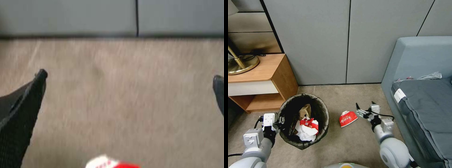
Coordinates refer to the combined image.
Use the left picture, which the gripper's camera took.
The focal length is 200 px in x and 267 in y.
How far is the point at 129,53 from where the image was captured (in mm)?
631

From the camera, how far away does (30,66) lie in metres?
0.66

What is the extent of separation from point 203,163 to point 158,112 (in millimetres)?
133

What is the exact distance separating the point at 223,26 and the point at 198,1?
0.10m

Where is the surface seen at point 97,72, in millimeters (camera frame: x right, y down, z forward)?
(-46, -27, 602)

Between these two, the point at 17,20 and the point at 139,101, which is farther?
the point at 17,20

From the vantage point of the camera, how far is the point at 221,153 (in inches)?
16.00

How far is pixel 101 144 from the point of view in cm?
45.8

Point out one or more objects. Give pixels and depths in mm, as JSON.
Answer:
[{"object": "carpet", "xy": [131, 89], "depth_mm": 543}]

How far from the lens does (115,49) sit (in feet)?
2.13

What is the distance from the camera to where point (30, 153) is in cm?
47.4

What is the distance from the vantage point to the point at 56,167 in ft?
1.45

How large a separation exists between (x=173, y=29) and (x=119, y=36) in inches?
7.06

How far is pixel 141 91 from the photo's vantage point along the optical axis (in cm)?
53.3

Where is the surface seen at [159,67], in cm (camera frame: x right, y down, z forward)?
(14.0, -3.8, 57.9)

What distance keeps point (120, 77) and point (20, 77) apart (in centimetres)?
33.0

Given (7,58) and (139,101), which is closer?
(139,101)
